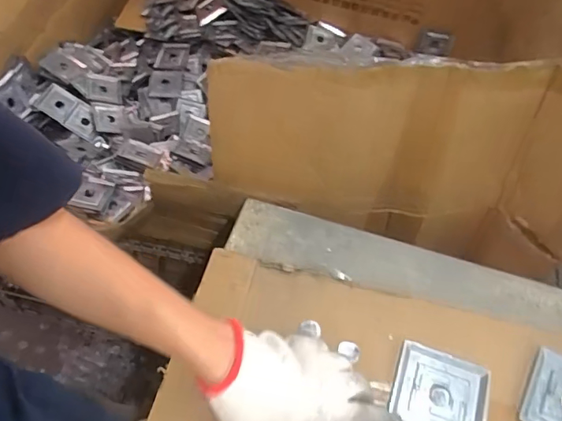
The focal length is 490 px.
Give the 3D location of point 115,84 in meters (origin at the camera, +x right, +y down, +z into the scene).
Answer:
(-0.465, -0.349, 1.349)

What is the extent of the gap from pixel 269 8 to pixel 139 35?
38.6cm

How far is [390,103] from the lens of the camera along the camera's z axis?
2.184 ft

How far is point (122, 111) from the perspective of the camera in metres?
1.28

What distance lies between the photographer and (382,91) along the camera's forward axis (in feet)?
2.14

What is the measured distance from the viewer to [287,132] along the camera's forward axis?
2.331 feet

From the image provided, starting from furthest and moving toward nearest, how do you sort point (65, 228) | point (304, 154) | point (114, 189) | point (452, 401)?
point (114, 189) → point (304, 154) → point (452, 401) → point (65, 228)

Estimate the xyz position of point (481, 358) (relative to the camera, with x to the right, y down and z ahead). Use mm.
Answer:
(211, 158, 539)

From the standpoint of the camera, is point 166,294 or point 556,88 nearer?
point 166,294

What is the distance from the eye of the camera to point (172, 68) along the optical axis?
1404 mm

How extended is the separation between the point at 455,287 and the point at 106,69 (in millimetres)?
1159

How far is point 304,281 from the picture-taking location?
58.4 centimetres

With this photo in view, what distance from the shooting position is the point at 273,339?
44.4cm

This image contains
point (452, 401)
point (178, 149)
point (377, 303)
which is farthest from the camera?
point (178, 149)

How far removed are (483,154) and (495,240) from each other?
15.4cm

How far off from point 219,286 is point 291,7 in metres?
1.09

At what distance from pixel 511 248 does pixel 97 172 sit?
82.2 centimetres

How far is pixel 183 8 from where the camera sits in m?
1.50

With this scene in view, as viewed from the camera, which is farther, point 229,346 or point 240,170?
point 240,170

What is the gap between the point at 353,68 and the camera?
2.058 feet

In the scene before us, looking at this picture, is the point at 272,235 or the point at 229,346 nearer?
the point at 229,346

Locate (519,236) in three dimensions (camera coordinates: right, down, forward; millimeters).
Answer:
(350, 40, 771)

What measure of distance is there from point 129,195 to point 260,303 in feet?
1.81
